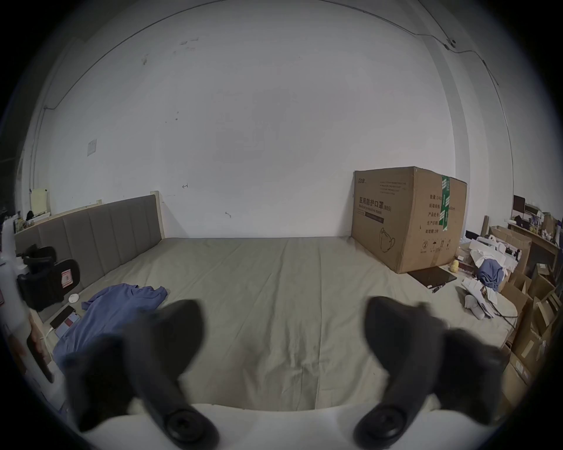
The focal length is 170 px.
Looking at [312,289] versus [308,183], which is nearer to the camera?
[312,289]

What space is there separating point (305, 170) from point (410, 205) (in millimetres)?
719

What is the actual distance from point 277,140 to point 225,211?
0.618m

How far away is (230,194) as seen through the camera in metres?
1.135

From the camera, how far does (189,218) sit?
3.809ft

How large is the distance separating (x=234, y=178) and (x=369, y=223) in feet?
3.108

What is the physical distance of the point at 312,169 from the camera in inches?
43.75

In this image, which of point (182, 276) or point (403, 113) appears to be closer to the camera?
point (182, 276)

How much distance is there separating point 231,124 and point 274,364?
1293 mm

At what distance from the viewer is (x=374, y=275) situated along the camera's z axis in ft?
2.131

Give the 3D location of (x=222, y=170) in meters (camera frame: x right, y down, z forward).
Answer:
(-0.415, -0.384, 1.090)

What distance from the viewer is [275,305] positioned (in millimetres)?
500

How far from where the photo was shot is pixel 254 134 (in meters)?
1.035

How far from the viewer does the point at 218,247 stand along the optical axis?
0.994m

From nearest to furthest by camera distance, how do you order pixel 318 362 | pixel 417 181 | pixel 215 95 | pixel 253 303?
pixel 318 362 < pixel 253 303 < pixel 417 181 < pixel 215 95

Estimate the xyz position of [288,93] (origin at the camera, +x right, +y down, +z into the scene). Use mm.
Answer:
(56, -946, 954)

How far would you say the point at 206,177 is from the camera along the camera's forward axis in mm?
1095

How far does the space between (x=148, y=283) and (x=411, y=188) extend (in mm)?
1200

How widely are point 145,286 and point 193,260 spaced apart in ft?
1.008

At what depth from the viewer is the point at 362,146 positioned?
3.491 feet

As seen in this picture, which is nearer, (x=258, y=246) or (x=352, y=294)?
(x=352, y=294)

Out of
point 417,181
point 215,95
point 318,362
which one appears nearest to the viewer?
point 318,362

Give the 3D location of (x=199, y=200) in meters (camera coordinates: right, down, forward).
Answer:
(-0.603, -0.182, 1.134)
